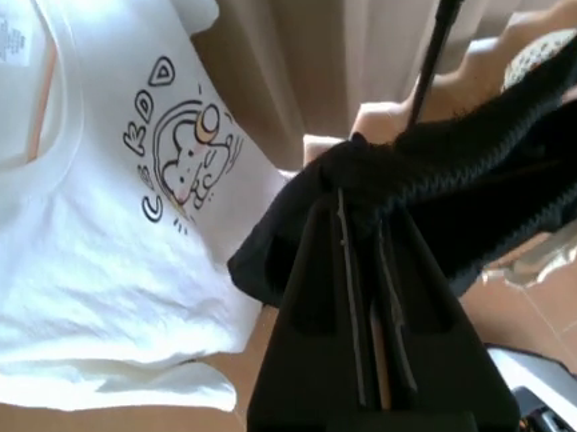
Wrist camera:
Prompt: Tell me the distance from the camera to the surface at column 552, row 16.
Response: About 1.352 m

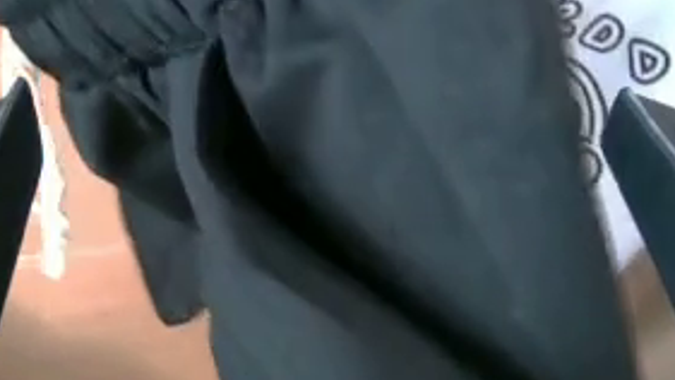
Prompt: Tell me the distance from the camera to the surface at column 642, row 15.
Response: About 0.575 m

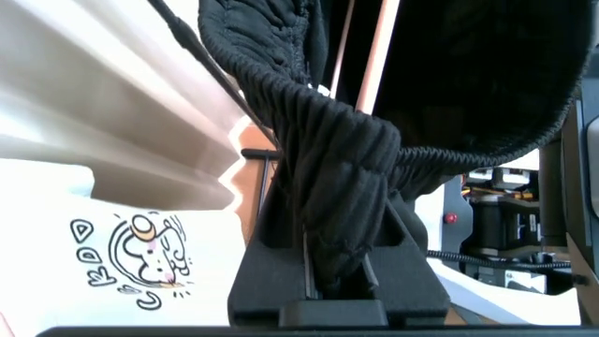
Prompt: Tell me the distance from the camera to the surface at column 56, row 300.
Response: About 0.314 m

